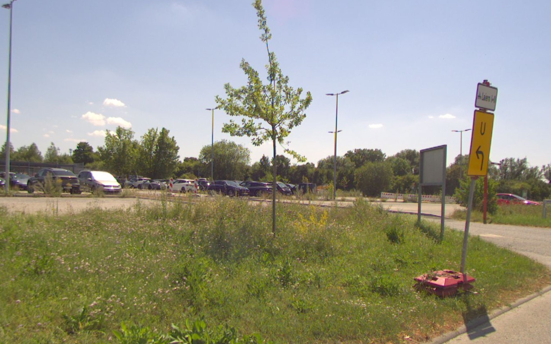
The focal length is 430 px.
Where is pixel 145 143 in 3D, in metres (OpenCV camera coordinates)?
(-19.53, -4.19, 62.96)

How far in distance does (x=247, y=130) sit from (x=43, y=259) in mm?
4739

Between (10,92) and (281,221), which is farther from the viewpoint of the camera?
(10,92)

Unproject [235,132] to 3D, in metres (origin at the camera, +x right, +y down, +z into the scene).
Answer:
(-0.82, -0.76, 8.65)

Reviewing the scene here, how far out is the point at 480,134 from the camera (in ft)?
21.1

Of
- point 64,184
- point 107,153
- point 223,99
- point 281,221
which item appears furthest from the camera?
point 107,153

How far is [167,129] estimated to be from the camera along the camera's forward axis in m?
63.9

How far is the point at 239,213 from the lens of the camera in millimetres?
9299

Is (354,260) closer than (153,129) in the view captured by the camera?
Yes

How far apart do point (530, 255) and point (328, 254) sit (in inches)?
199

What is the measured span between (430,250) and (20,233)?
25.7ft

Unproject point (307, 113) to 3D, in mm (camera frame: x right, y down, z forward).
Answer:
(619, -1123, 8699)

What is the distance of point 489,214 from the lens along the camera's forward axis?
2152cm

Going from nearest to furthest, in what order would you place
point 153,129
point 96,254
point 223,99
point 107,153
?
1. point 96,254
2. point 223,99
3. point 107,153
4. point 153,129

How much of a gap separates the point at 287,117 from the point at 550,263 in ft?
20.5

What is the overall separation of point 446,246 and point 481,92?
428 cm

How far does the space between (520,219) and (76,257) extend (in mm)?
20366

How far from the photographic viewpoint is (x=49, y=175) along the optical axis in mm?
23775

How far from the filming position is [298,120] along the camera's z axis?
28.3 ft

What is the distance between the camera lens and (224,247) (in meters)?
7.08

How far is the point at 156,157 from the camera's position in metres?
63.3

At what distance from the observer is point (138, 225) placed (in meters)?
8.23

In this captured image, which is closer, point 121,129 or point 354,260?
point 354,260
